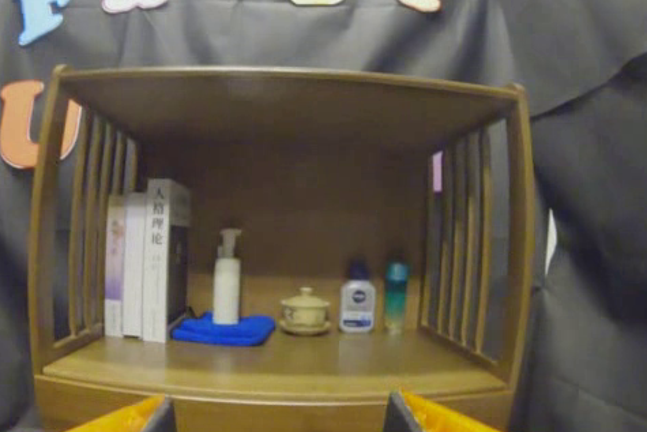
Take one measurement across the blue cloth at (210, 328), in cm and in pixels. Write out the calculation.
Real size ≈ 14.3 cm
Edges: (178, 327), (272, 332)
Size in pixels = √((272 - 178)² + (332 - 327)²) = 94 px
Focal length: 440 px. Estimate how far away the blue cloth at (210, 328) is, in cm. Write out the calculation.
Depth = focal length × real size / size in pixels = 440 × 14.3 / 94 = 66.9 cm
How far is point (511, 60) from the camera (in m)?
1.128
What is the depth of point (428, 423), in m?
0.126
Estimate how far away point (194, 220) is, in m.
0.770
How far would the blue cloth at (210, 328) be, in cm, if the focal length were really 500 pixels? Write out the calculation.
Depth = focal length × real size / size in pixels = 500 × 14.3 / 94 = 76.1 cm
